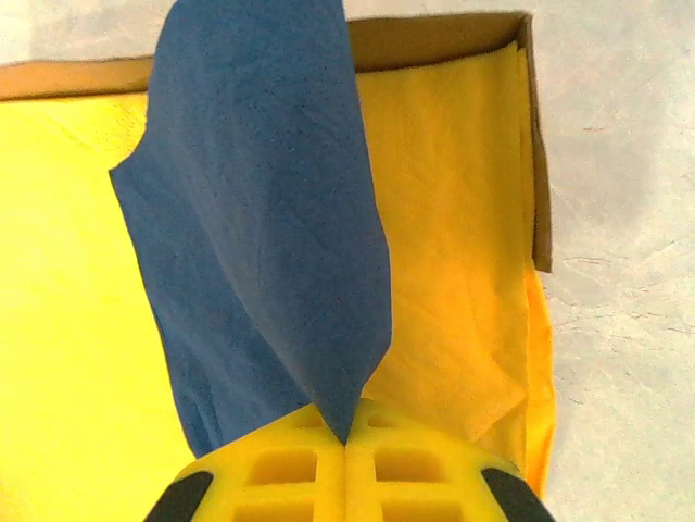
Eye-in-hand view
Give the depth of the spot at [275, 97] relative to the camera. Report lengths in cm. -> Approx. 7 centimetres
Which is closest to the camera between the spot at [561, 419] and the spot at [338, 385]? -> The spot at [338, 385]
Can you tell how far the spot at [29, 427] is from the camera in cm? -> Approx. 17 centimetres
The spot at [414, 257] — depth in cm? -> Approx. 14 centimetres
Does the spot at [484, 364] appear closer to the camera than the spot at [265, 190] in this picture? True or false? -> False
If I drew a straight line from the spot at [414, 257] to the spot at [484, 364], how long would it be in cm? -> Approx. 4 centimetres
